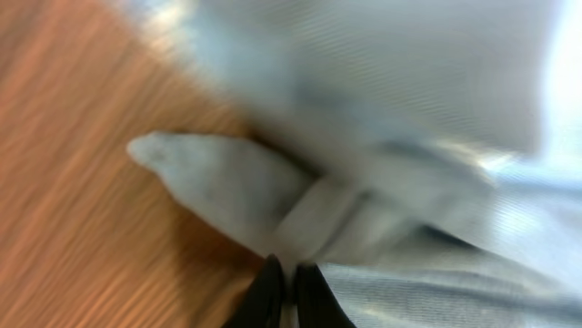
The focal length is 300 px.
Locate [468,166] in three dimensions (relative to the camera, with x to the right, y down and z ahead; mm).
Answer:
(55, 1, 90)

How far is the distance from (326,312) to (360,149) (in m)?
0.046

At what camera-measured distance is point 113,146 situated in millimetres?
85

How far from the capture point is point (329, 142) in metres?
0.086

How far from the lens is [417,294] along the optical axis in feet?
0.327

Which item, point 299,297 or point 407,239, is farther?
point 407,239

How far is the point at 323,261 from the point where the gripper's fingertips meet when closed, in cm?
1.2

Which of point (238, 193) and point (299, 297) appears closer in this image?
point (299, 297)

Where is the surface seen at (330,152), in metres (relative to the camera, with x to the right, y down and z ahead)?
(0.012, -0.003, 0.087)

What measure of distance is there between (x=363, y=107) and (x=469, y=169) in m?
0.039

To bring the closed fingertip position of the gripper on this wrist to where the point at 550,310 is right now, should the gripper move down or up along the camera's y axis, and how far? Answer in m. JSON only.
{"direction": "down", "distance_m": 0.017}

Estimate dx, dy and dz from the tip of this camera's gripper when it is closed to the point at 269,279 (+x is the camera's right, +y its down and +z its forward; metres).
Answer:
(-0.004, -0.006, -0.021)

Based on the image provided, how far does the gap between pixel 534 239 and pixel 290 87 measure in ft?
0.305

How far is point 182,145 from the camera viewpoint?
85mm

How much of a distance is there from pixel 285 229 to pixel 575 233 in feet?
0.309

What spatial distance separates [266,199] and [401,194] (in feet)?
0.136

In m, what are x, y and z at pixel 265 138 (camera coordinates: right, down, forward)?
(-0.007, -0.007, 0.086)

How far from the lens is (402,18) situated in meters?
0.079

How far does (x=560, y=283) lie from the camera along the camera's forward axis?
100mm

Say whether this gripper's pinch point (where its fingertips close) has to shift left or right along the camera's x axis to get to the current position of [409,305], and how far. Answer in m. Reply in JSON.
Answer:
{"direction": "right", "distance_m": 0.042}

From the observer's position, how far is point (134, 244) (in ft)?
0.305

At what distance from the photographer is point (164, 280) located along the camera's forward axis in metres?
0.096

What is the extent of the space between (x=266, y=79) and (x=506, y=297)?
109mm

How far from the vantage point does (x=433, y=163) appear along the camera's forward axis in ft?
0.293
